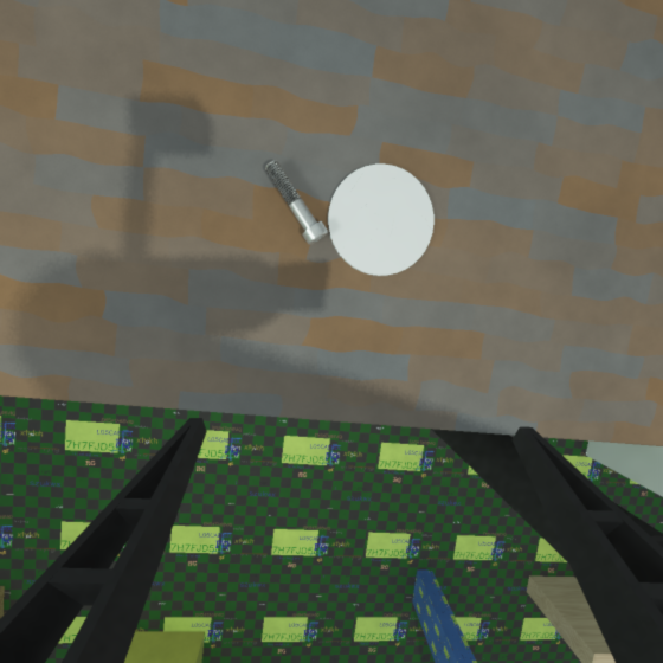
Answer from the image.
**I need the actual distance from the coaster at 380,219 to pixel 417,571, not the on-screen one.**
Estimated: 153.9 cm.

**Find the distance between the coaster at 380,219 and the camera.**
25.2 cm or so.

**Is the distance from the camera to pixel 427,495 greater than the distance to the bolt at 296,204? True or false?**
True.

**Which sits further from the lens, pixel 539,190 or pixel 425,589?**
Pixel 425,589 is deeper.

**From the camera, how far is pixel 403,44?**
About 24.4 cm.

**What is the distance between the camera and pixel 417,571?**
About 127.7 cm from the camera.

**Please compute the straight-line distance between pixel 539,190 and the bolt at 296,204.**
Just about 21.5 cm.

